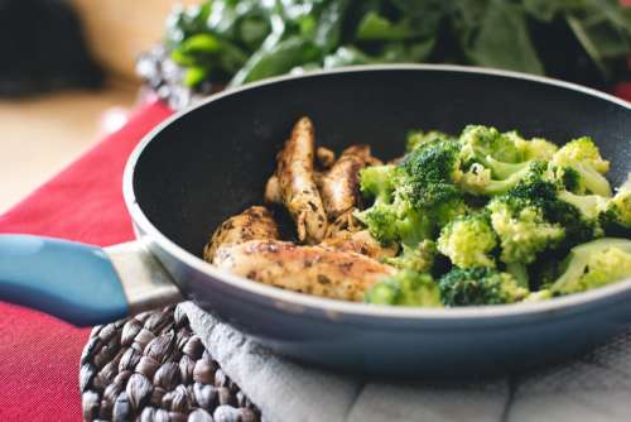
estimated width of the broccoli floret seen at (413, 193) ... 0.046 meters
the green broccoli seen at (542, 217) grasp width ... 0.060 meters
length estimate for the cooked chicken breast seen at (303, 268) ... 0.088 meters
